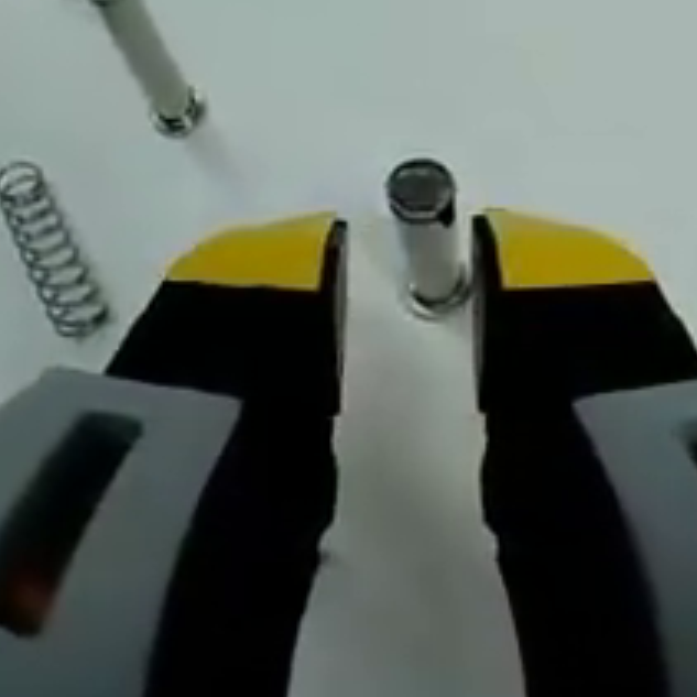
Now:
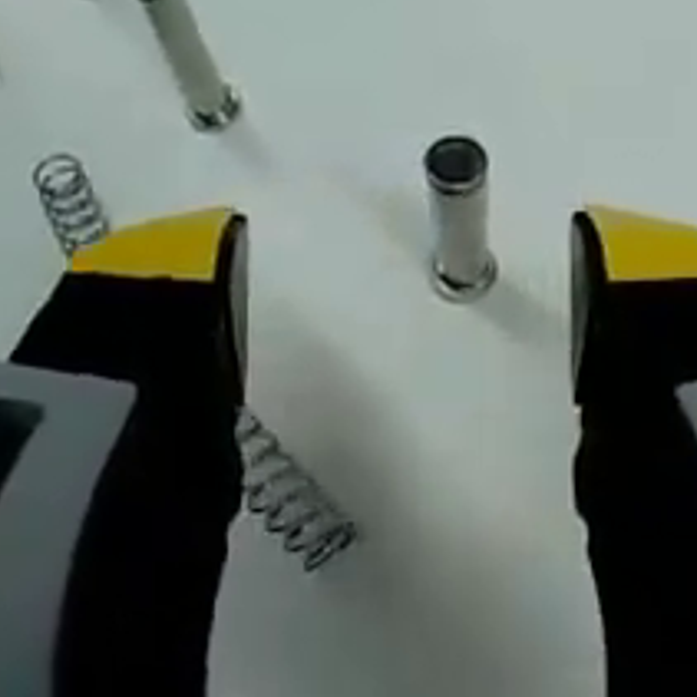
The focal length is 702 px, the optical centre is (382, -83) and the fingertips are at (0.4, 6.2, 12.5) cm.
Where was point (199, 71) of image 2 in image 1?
[161, 73]
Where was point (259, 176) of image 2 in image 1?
[223, 183]
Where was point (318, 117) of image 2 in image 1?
[286, 118]
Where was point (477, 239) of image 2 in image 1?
[448, 260]
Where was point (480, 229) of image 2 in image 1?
[451, 251]
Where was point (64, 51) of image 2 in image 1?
[26, 50]
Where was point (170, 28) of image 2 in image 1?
[127, 30]
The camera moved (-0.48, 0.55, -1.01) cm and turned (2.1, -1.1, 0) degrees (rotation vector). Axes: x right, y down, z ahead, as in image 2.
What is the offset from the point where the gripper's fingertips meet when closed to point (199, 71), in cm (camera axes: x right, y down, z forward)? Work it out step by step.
Same point in image 1: (161, 73)
Lens distortion: too large to triangulate
Depth ≈ 18.5 cm
Right of the camera ≈ -5.0 cm
Down from the camera ≈ 4.2 cm
Offset = (right, down, depth) - fingertips = (-5.0, 4.2, 18.5) - (0.4, 6.2, 12.5) = (-5.4, -2.0, 6.0) cm
If I closed now, would that point be between the fingertips? no
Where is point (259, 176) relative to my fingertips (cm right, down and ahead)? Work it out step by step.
Same point in image 1: (223, 183)
Lens distortion: significant, but it mostly cancels in the depth
With the camera's turn undone = (223, 183) rotated by (-2.1, 1.1, 0) degrees = (235, 212)
Disparity in y = 212 - 176 = 36 px
Pixels from centre = 212 - (-83) = 295 px
Depth = (focal length · move down - pixels from centre · move ahead) / disparity = (702 · 0.55 - 295 · (-1.01)) / 36 = (386.1 - (-297.95)) / 36 = 684.05 / 36 = 19.0 cm
Right of the camera ≈ -3.5 cm
Down from the camera ≈ 7.5 cm
Offset = (right, down, depth) - fingertips = (-3.5, 7.5, 19.0) - (0.4, 6.2, 12.5) = (-3.9, 1.3, 6.5) cm
If I closed now, would that point be between the fingertips? no
